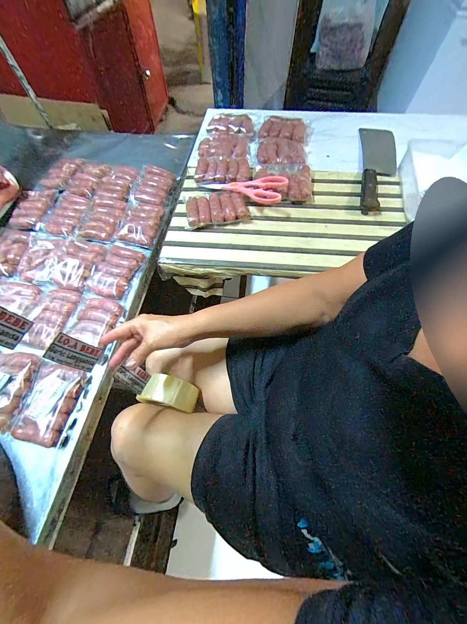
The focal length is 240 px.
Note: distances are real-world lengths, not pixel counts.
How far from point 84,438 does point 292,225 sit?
0.583 meters

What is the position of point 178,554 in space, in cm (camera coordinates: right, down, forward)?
(-19.2, 84.2, 83.2)

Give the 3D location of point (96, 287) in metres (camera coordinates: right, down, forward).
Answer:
(-0.299, -0.054, 0.523)

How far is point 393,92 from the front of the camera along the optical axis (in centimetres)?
115.1

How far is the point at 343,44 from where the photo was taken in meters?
1.222

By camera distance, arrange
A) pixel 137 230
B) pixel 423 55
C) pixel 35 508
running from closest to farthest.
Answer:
1. pixel 35 508
2. pixel 137 230
3. pixel 423 55

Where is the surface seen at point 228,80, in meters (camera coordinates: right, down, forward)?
(-0.023, -1.176, 1.217)

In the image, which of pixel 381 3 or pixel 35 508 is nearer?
pixel 35 508

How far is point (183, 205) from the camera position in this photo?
56.0 centimetres

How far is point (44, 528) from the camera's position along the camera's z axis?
36.5cm

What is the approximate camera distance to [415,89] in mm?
1115

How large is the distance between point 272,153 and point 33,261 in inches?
24.62

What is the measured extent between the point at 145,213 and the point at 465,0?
1.519 meters

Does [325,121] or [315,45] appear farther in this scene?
[315,45]

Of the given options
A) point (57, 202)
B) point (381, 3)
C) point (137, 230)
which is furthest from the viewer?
point (381, 3)

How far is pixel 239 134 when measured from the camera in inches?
25.37

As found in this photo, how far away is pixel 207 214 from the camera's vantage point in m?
0.512

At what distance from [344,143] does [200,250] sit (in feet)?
1.744

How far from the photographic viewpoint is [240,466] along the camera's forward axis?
37.2cm

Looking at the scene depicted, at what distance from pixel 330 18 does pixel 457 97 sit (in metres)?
0.778

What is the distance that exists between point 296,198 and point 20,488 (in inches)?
29.27

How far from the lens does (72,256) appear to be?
1.797ft

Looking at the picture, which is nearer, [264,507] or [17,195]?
[264,507]
